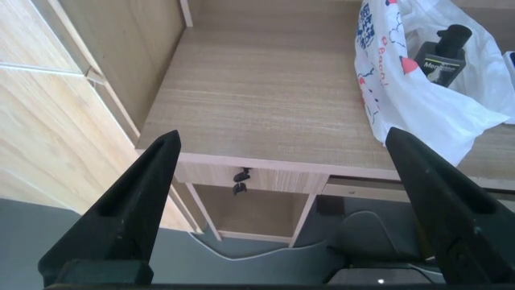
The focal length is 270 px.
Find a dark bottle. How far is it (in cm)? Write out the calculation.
Pixel: (440, 56)
Endpoints: (434, 42), (464, 67)
Size in pixels = sqrt((464 - 434)^2 + (67 - 42)^2) = 39 px
Actual size ≈ 5.4 cm
Depth = focal length * actual size / size in pixels = 270 * 5.4 / 39 = 37.4 cm
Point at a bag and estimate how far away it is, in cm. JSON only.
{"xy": [431, 109], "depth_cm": 33.1}
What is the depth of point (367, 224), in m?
1.048
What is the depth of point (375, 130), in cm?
41.1
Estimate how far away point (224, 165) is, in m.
0.454
